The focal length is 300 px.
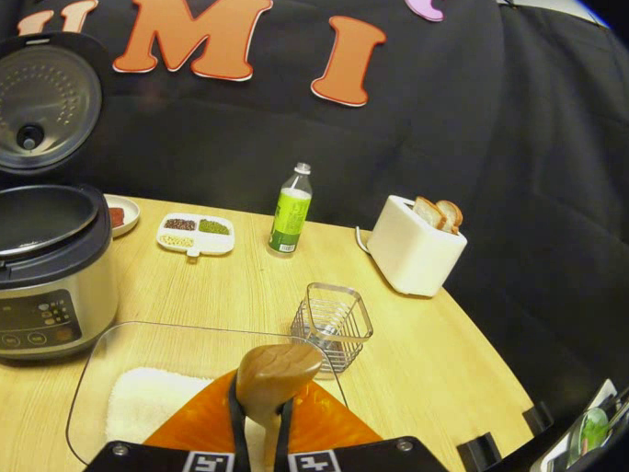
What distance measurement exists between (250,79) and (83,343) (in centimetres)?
69.9

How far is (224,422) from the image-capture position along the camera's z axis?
3.34 inches

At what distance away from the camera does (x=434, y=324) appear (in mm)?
498

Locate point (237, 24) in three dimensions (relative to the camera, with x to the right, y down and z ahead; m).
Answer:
(-0.148, -0.586, 0.517)

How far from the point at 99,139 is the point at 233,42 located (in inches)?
17.92

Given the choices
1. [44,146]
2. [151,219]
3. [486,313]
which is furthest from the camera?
[486,313]

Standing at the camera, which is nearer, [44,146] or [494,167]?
[44,146]

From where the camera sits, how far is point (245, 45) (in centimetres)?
55.5

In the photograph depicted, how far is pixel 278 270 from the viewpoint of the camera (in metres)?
0.54

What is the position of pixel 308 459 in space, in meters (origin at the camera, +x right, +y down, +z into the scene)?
(0.003, 0.074, 0.063)

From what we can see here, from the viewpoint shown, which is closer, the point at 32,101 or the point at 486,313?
the point at 32,101

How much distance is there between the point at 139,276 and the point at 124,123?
1.613ft

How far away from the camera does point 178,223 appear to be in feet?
1.88

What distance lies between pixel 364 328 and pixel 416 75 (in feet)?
2.48

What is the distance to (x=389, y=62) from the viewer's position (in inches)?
25.89

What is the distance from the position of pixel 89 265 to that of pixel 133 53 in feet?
2.20

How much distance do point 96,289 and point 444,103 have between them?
0.95m

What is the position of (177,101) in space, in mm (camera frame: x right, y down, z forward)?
(-321, -385, 597)

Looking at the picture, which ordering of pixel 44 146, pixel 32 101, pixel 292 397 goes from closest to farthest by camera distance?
pixel 292 397 < pixel 32 101 < pixel 44 146

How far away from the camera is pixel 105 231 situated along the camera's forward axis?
243 millimetres

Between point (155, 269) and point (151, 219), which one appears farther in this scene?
point (151, 219)

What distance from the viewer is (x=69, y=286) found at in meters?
0.18

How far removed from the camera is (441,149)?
811mm
